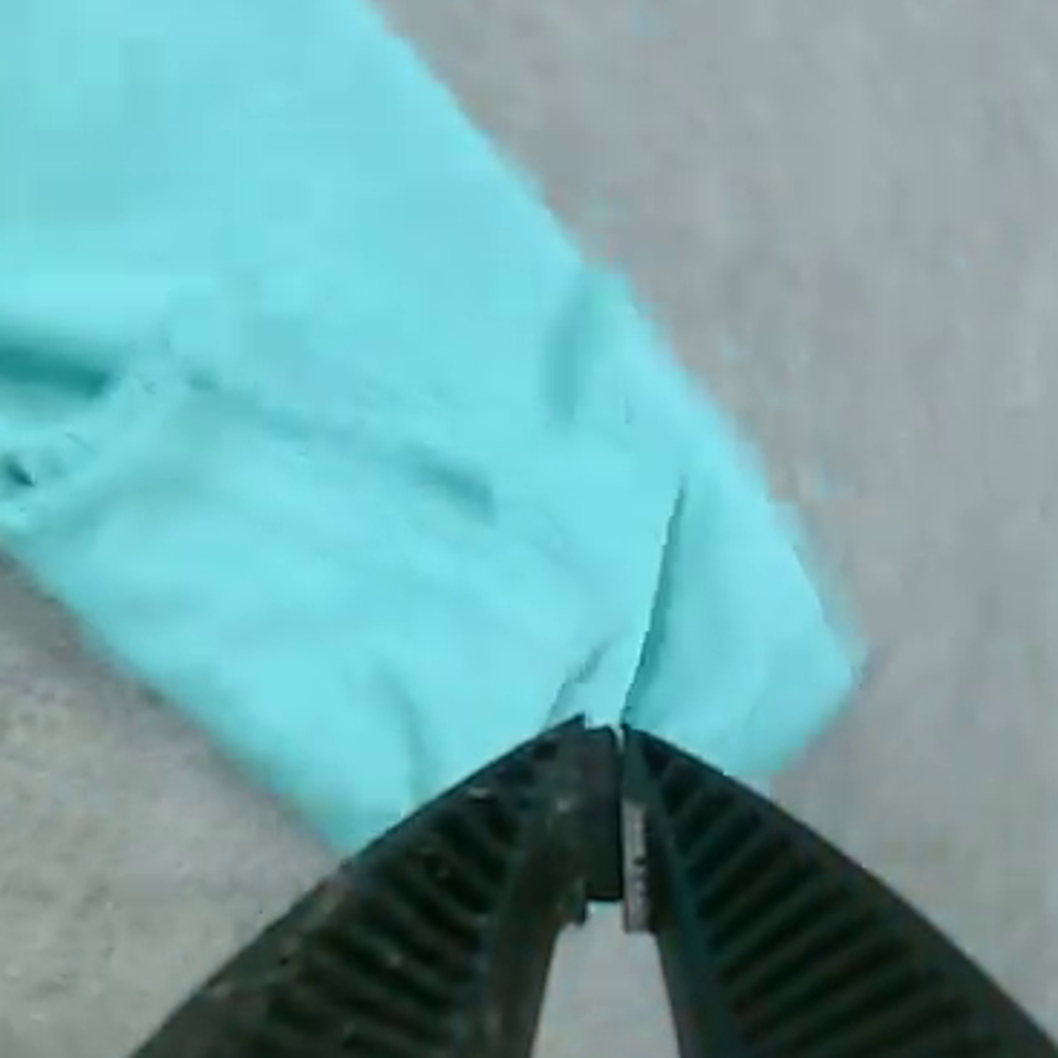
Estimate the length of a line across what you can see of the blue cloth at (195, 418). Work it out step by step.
True size: about 12.7 cm
Opposite edges: (26, 569), (494, 154)
Size in the image = sqrt((494 - 26)^2 + (569 - 154)^2) = 625 px
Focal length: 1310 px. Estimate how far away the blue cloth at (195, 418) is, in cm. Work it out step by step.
Depth = focal length * true size / size in the image = 1310 * 12.7 / 625 = 26.6 cm
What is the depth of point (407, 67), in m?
0.274
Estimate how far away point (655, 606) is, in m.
0.306
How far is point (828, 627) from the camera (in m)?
0.325
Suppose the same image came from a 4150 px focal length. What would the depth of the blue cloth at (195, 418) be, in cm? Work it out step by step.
Depth = focal length * true size / size in the image = 4150 * 12.7 / 625 = 84.3 cm
